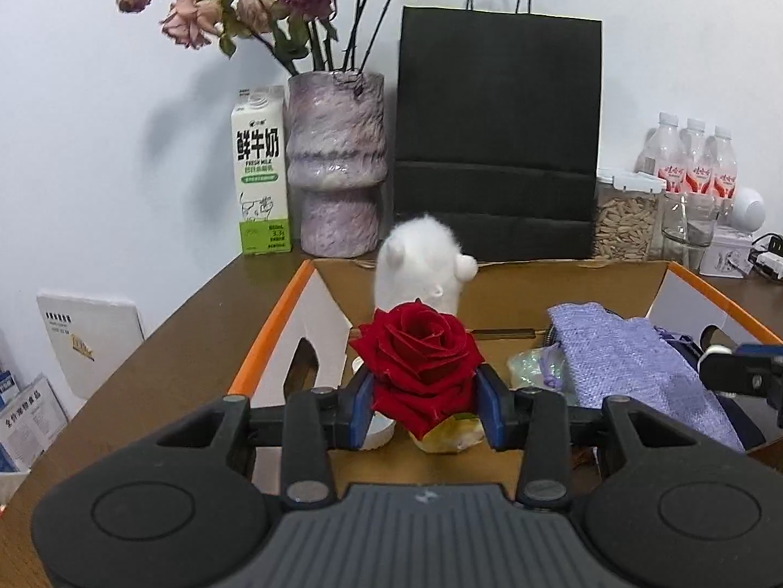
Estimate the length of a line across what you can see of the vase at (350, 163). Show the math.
Physical size ≈ 12.6 cm
Endpoints: (288, 165), (386, 163)
Apparent size = sqrt((386 - 288)^2 + (165 - 163)^2) = 98 px
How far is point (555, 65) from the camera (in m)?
0.43
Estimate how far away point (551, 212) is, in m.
0.50
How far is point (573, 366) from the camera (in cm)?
20.4
